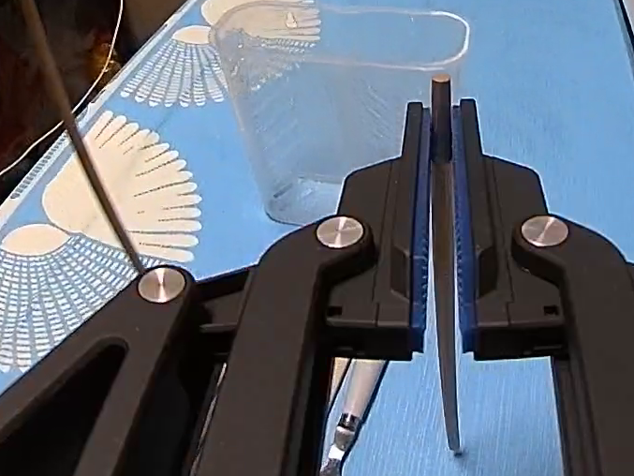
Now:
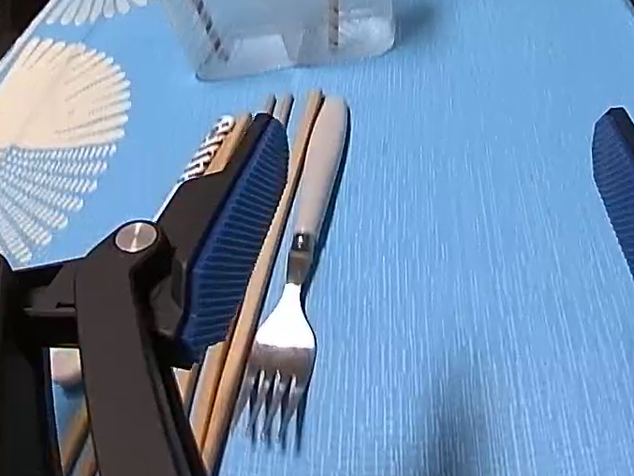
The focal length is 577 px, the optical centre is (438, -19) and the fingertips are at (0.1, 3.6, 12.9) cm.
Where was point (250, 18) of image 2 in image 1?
[324, 157]
